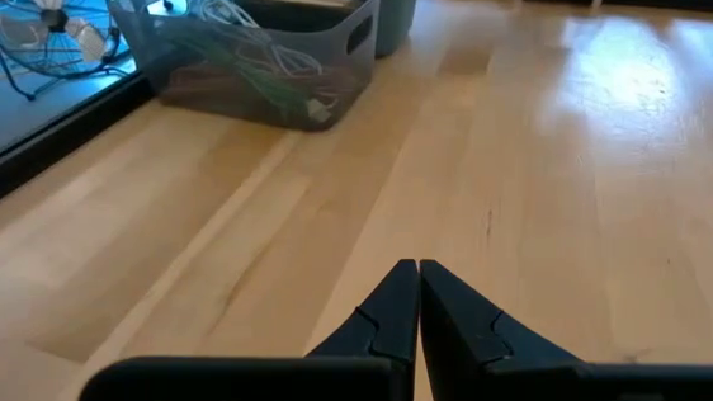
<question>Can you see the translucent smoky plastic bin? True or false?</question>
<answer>true</answer>
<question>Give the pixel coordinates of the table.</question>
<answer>(x=627, y=61)</answer>
